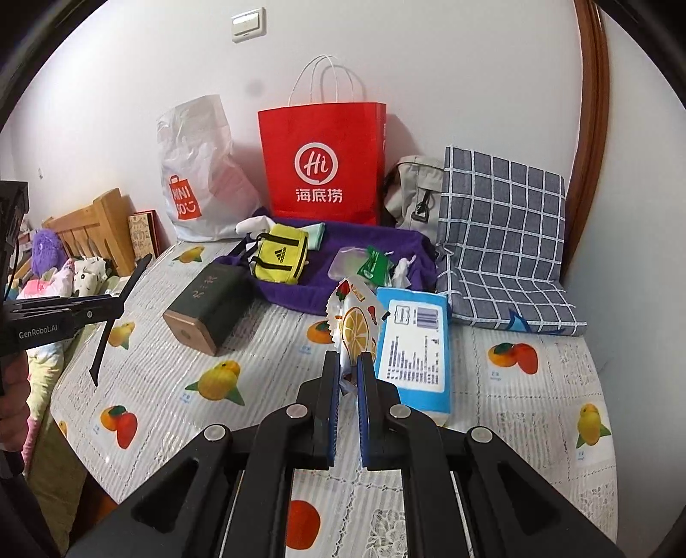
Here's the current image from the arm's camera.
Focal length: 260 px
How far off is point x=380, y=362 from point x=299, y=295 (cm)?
About 16.9 centimetres
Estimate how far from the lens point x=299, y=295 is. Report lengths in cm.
About 36.8 centimetres
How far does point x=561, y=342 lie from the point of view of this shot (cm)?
About 31.7 centimetres
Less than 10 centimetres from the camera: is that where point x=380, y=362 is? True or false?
False
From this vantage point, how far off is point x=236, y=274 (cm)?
About 35.5 centimetres
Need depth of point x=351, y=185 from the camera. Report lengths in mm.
About 470 millimetres
